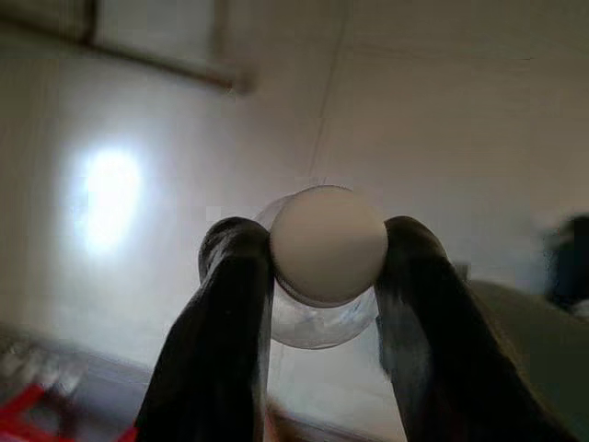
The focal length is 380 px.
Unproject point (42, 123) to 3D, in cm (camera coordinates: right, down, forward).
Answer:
(-56.1, -20.8, 81.7)

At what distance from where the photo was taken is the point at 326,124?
0.662 m

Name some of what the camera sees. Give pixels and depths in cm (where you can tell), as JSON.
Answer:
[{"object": "clear bottle", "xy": [317, 318]}, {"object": "white cap", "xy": [329, 240], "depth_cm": 8.2}]

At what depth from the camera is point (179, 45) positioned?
0.753m

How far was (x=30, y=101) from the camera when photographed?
0.820 metres

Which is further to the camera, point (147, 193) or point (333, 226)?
point (147, 193)

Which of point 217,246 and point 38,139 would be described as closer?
point 217,246

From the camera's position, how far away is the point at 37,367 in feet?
2.765

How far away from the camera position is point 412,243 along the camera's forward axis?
8.0 centimetres

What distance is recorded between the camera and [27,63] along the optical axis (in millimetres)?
817

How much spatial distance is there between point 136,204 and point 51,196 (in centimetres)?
21.3

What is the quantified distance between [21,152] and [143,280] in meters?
0.405

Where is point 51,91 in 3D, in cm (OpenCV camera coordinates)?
(-53.9, -27.7, 81.1)

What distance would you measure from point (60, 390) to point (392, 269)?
1002mm

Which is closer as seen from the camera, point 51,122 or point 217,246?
point 217,246

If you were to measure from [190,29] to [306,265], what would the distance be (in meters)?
0.802

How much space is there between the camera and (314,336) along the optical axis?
0.365 feet

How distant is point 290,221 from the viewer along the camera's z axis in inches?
3.37
